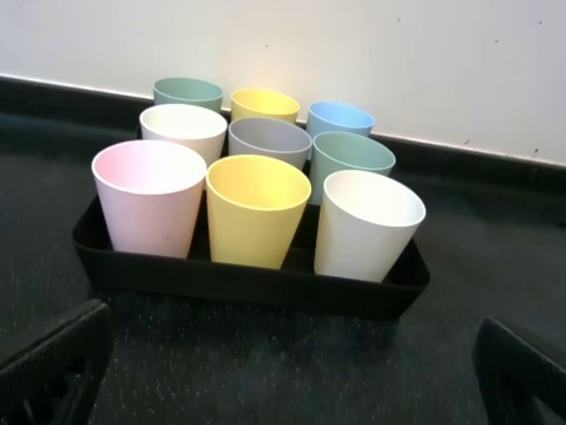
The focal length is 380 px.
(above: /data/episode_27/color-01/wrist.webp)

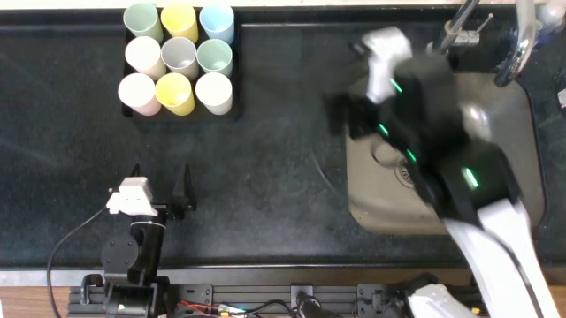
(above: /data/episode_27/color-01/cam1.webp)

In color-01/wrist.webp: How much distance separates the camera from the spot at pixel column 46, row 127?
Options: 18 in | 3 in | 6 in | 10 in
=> 18 in
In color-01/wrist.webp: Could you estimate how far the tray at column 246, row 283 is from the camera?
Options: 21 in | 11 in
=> 11 in
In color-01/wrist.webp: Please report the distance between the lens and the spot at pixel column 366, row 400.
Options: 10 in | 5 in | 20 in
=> 10 in
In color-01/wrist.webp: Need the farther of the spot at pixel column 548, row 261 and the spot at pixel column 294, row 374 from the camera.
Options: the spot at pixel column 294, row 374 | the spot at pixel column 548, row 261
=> the spot at pixel column 548, row 261
